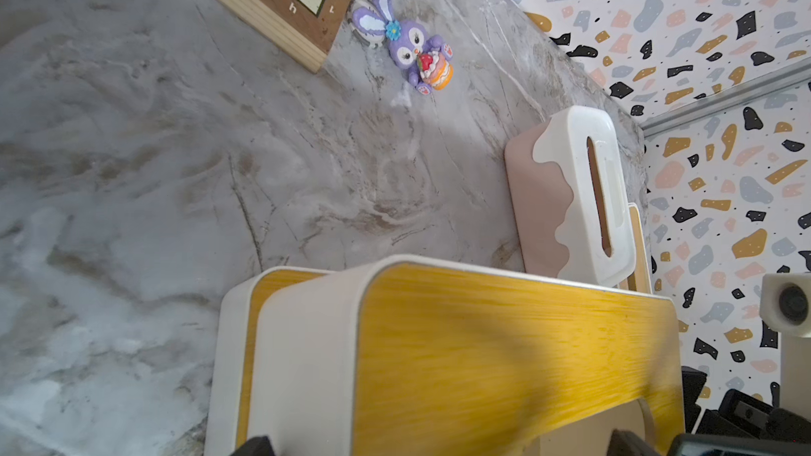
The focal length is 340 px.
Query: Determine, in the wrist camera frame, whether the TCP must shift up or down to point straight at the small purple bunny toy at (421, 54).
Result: Up.
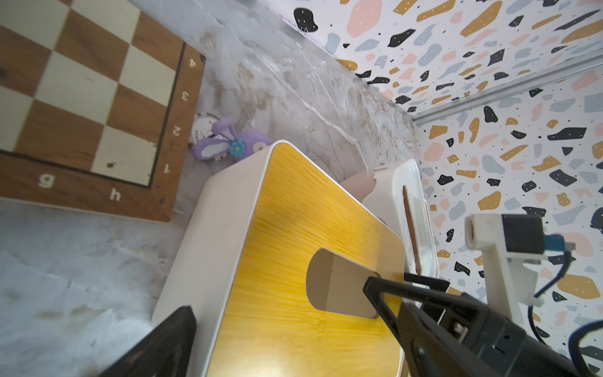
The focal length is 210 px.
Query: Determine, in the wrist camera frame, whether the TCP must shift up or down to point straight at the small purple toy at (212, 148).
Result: Up.
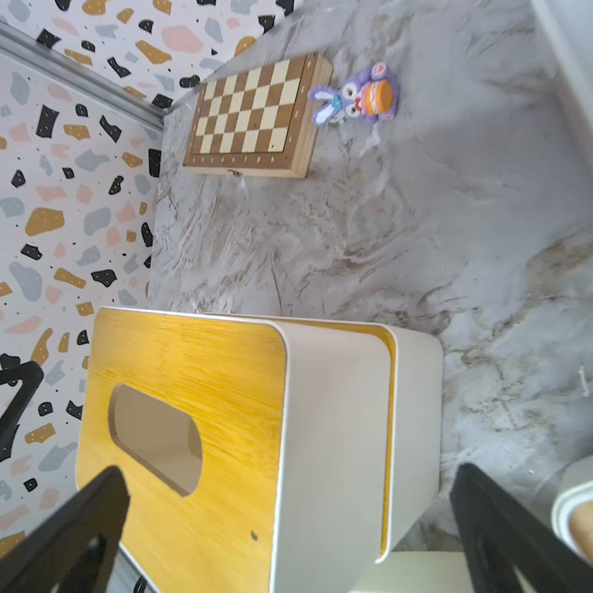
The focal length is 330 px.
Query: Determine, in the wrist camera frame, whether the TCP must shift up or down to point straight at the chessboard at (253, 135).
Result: Up.
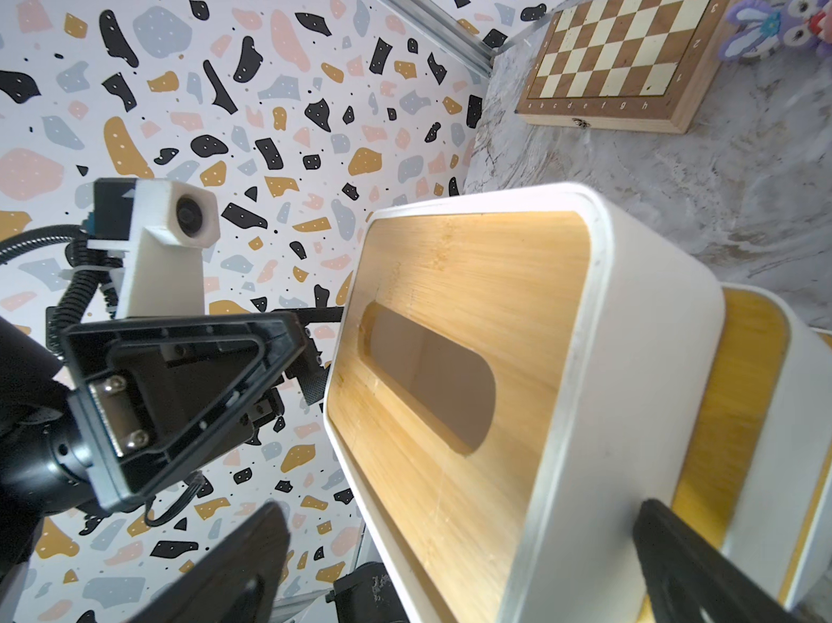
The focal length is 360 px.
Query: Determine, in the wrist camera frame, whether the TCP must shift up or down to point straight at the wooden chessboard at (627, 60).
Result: Up.
